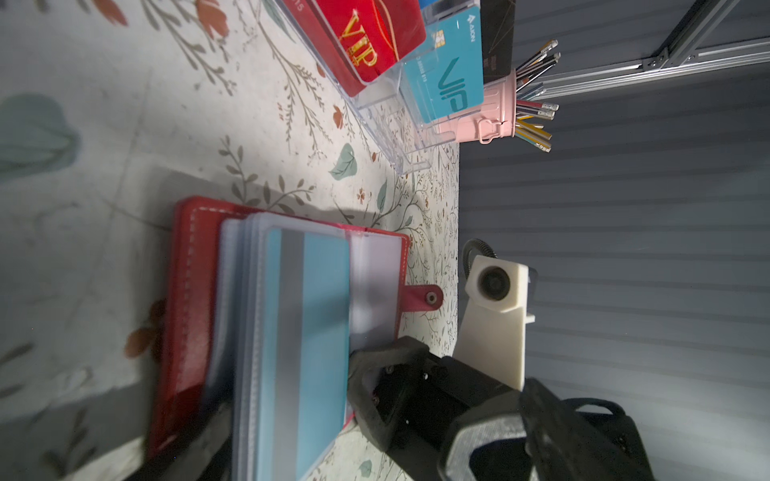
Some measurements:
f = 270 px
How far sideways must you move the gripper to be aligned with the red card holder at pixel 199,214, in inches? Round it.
2 in left
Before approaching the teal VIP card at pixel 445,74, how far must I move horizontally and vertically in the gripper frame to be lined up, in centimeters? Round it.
5 cm right and 10 cm up
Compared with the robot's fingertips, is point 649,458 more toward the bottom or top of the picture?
bottom
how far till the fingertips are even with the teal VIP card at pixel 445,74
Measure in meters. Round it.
roughly 0.17 m
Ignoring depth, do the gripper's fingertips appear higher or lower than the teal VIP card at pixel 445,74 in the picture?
lower
